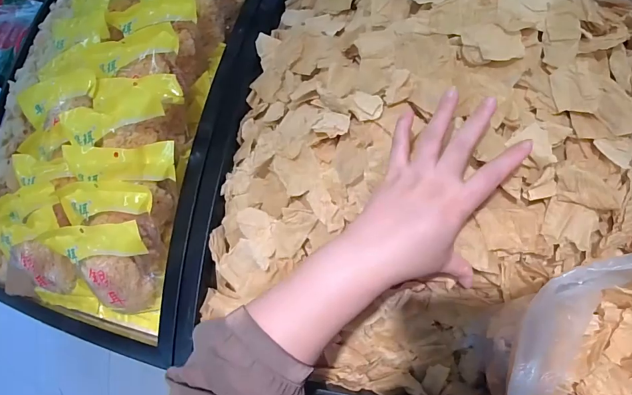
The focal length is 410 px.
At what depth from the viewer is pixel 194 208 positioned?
22.06 inches

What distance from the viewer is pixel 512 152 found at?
0.997ft

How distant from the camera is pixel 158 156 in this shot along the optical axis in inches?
20.76

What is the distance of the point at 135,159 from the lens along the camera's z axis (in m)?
0.527

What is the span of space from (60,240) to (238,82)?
1.149ft

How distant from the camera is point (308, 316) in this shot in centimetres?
30.7

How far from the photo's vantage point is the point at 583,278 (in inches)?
8.98

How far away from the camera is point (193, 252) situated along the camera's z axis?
1.787ft

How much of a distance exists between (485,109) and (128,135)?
1.552 ft

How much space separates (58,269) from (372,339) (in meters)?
0.532

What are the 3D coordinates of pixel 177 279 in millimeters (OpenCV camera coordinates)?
(-198, 105, 544)

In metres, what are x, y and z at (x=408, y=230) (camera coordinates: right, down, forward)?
(0.072, 0.025, 0.313)

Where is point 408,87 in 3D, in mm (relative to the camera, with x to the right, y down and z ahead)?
(96, -122, 430)

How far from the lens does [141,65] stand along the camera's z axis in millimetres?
579

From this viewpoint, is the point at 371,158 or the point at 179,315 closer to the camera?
the point at 371,158

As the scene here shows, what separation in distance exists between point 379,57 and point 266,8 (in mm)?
274

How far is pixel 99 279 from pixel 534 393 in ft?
1.861

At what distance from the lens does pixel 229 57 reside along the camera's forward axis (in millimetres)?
623

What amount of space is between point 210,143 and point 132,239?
0.179 meters
